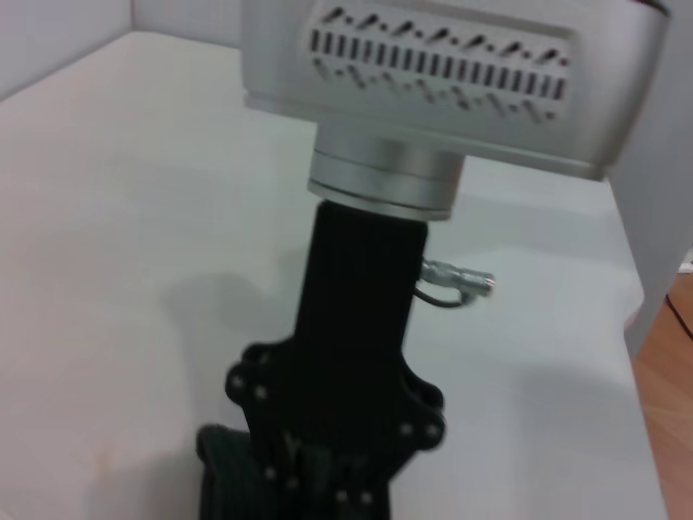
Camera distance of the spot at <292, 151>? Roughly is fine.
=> 0.63m
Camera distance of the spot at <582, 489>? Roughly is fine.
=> 0.35m
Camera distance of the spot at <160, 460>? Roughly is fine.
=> 0.33m
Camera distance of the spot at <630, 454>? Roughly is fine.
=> 0.37m
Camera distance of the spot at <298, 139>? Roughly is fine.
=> 0.66m
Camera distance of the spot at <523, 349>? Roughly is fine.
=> 0.44m
